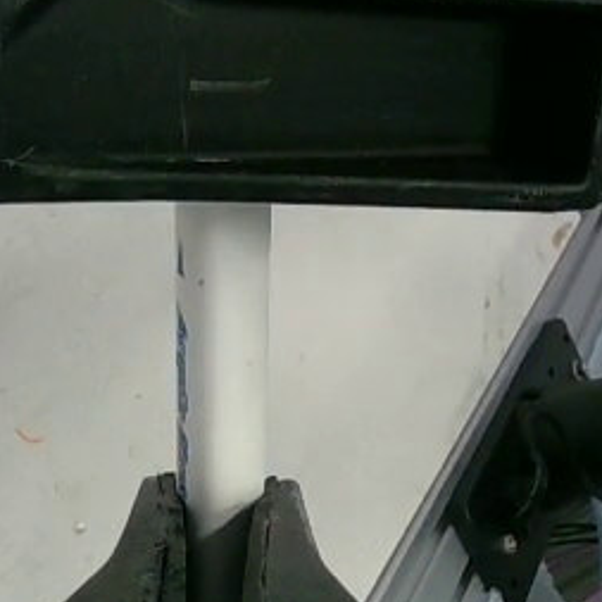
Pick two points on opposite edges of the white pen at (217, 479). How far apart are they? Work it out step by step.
Physical size ≈ 1.1 cm
Opposite edges: (179, 479), (265, 479)
Apparent size = 265 - 179 = 86 px
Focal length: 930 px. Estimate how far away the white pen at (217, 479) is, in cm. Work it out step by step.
Depth = focal length · physical size / apparent size = 930 · 1.1 / 86 = 11.9 cm
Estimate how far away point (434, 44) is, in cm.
10.8
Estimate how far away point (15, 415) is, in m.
0.27
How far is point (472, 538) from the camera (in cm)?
44.8
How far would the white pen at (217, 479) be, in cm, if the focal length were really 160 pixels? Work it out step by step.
Depth = focal length · physical size / apparent size = 160 · 1.1 / 86 = 2.0 cm
